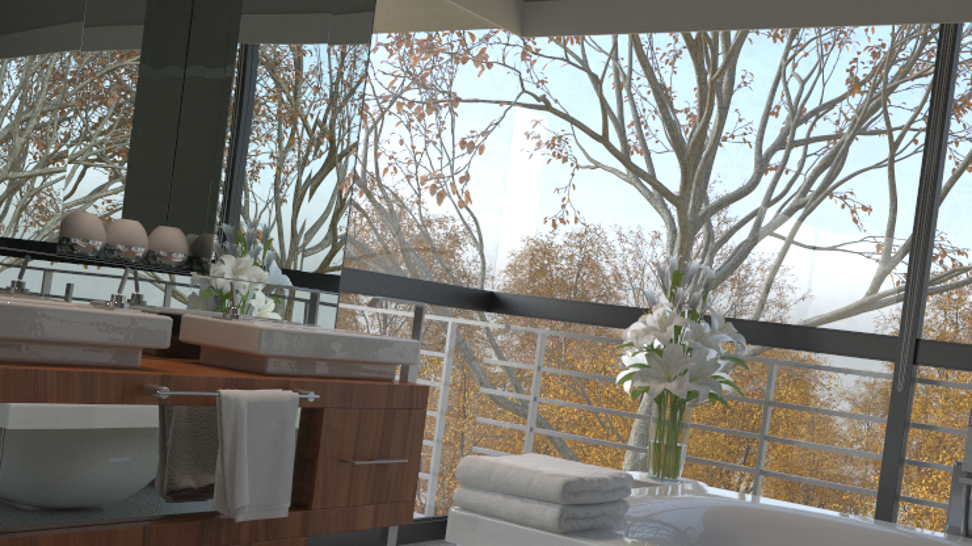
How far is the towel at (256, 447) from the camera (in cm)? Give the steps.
Opposite edges: (259, 389), (254, 519)
Real size ≈ 36.2 cm
Apparent size = √((259 − 254)² + (519 − 389)²) = 130 px
Focal length ≈ 1160 px
Depth = focal length × real size / apparent size = 1160 × 36.2 / 130 = 323.0 cm
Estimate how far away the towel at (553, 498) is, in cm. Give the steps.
Opposite edges: (455, 475), (628, 509)
Real size ≈ 42.1 cm
Apparent size = √((628 − 455)² + (509 − 475)²) = 176 px
Depth = focal length × real size / apparent size = 1160 × 42.1 / 176 = 277.5 cm
